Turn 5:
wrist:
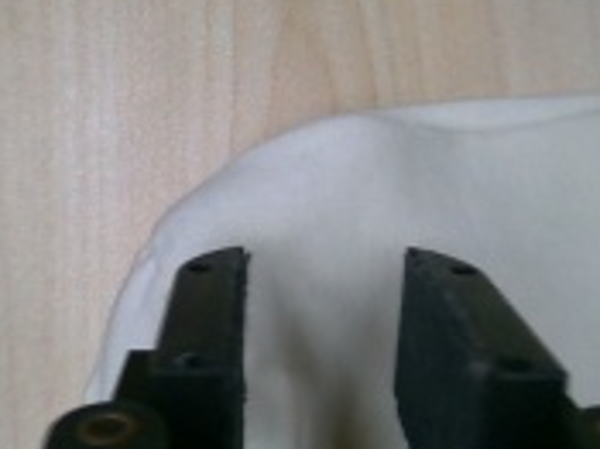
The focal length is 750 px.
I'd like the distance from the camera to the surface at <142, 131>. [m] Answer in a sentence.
The camera is separated from the surface at <142, 131> by 0.141 m.
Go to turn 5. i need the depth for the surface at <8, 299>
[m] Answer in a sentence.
Relative to the camera, the surface at <8, 299> sits at a depth of 0.137 m.
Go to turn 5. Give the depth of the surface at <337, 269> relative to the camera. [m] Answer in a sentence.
The distance from the camera to the surface at <337, 269> is 0.134 m.
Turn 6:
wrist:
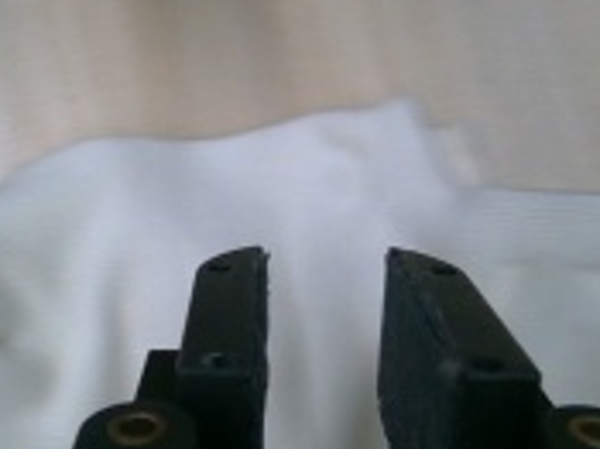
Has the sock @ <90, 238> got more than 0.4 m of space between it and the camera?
no
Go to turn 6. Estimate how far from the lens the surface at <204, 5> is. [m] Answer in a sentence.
The distance between the lens and the surface at <204, 5> is 0.170 m.
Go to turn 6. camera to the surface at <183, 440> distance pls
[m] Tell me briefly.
The surface at <183, 440> is at a depth of 0.064 m.
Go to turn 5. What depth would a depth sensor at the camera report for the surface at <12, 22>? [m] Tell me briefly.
The scene depth at the surface at <12, 22> is 0.148 m.
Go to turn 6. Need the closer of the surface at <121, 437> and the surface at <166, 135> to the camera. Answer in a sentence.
For the surface at <121, 437> versus the surface at <166, 135>, closer to the camera is the surface at <121, 437>.
